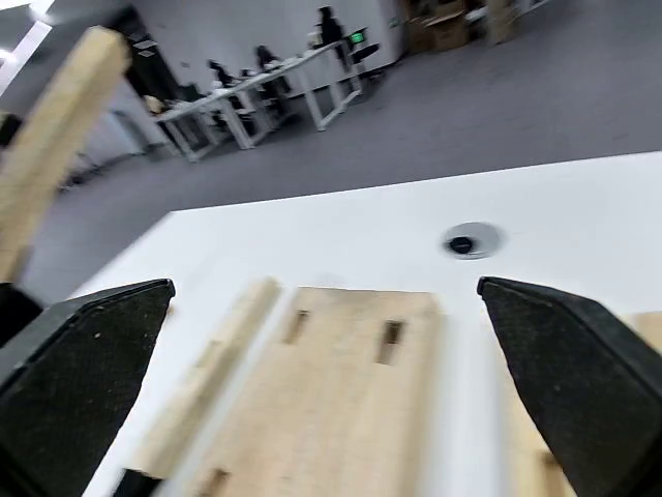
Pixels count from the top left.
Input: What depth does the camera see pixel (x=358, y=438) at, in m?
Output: Close to 0.188 m.
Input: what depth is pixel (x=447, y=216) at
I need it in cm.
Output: It's 35.8 cm away.
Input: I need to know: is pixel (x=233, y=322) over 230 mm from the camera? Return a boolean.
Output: true
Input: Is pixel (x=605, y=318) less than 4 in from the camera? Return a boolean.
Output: true
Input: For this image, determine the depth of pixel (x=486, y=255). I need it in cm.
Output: Around 29.3 cm.
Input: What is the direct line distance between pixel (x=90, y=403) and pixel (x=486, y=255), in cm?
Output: Just about 30.4 cm.
